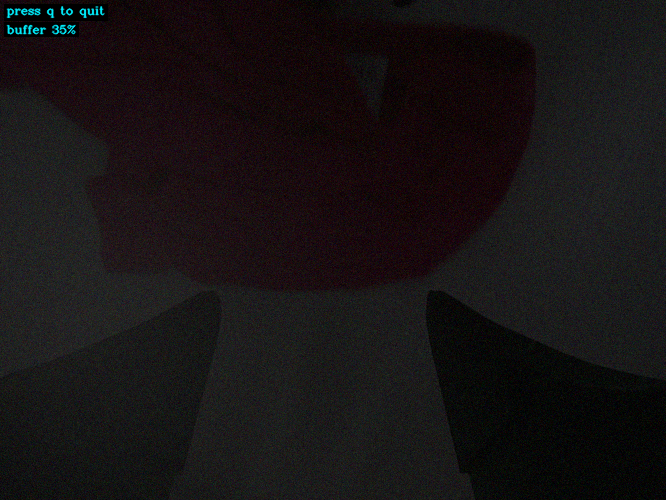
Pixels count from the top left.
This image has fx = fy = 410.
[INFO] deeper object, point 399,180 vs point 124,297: Point 124,297.
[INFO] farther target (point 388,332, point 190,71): Point 388,332.
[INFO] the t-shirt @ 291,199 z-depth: 219 millimetres.
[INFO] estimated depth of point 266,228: 225 millimetres.
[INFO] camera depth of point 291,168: 216 millimetres.
